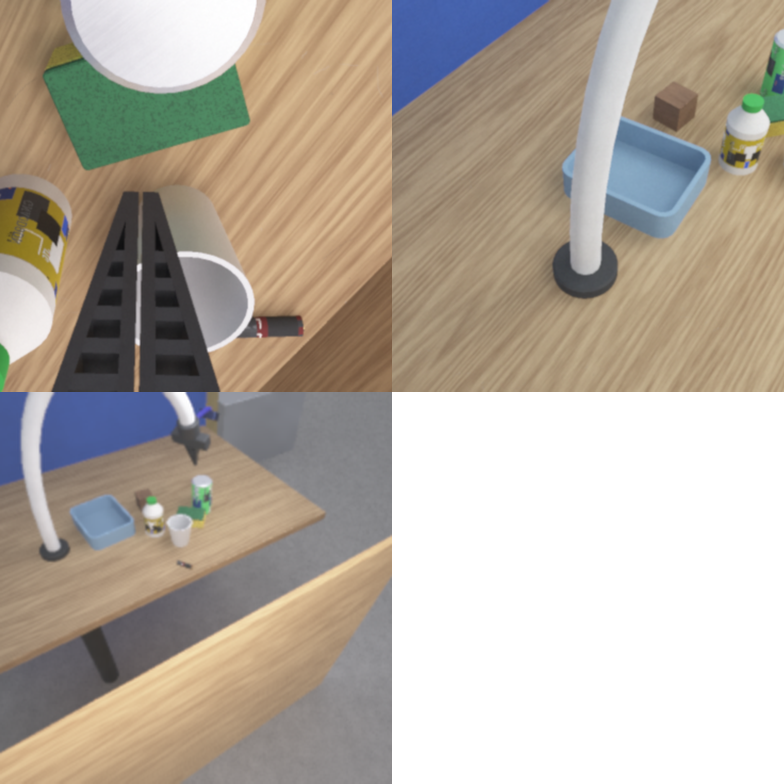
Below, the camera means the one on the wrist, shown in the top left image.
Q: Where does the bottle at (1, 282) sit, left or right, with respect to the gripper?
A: left
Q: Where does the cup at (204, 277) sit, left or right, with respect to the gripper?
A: right
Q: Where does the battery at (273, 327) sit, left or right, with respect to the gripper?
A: right
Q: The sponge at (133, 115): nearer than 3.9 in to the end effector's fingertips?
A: No
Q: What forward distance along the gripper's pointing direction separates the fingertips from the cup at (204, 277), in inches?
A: 4.2
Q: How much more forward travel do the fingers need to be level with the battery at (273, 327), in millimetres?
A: 109
